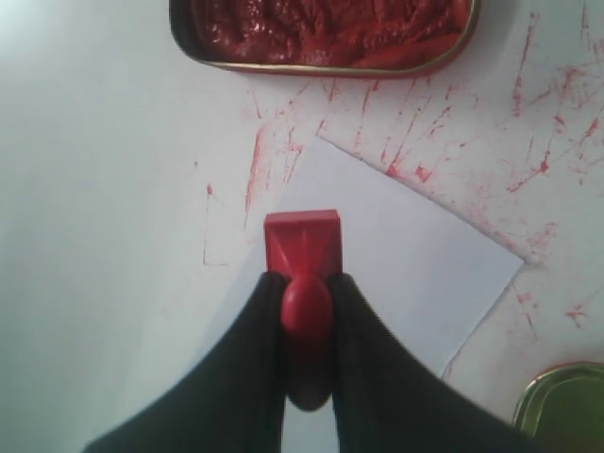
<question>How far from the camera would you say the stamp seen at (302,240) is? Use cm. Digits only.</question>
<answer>11.0</answer>
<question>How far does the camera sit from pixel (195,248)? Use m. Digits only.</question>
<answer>0.239</answer>
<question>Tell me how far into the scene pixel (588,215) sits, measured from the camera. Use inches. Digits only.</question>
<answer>6.9</answer>
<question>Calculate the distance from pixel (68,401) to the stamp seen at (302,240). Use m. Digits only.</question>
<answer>0.245</answer>
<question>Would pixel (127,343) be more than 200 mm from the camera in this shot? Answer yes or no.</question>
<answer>Yes.</answer>
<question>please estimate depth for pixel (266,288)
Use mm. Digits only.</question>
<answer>106</answer>
